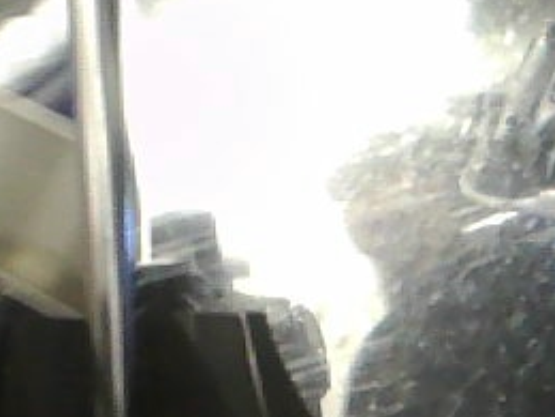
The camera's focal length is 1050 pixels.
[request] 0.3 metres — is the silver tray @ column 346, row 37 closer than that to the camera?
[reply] Yes
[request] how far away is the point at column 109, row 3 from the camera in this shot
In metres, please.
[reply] About 0.158 metres from the camera.
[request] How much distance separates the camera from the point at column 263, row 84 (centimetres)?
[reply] It's 17.9 centimetres away.
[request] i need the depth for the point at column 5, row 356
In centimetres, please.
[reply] Around 10.6 centimetres.
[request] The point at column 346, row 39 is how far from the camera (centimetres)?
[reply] It's roughly 18.6 centimetres from the lens.
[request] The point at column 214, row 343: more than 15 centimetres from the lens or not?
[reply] No
